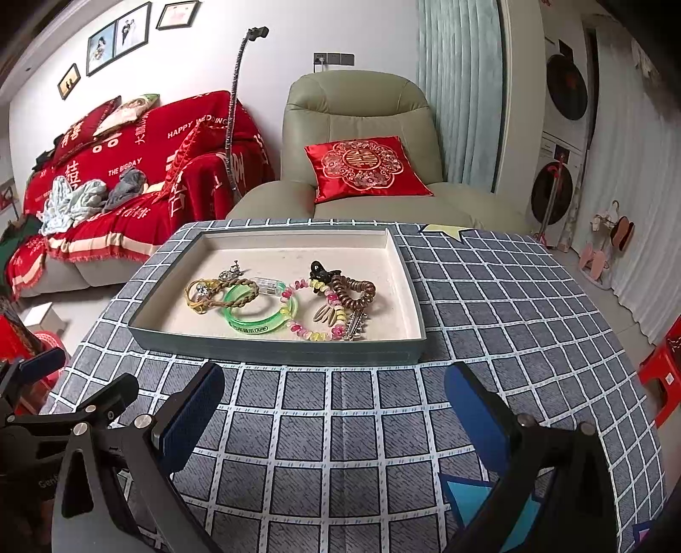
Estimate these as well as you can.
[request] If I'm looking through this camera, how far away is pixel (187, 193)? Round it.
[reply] 31 in
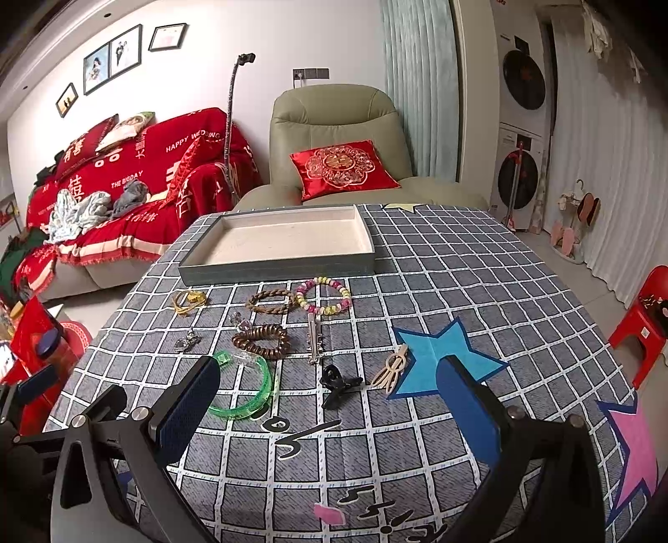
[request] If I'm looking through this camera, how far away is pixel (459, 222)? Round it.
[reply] 20 in
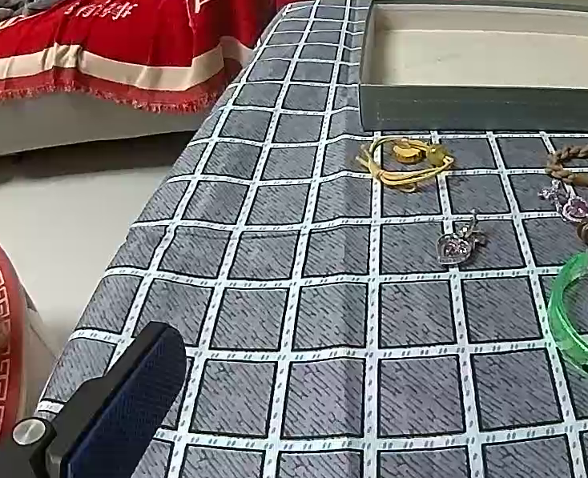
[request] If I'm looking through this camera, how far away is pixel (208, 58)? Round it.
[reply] 38 in
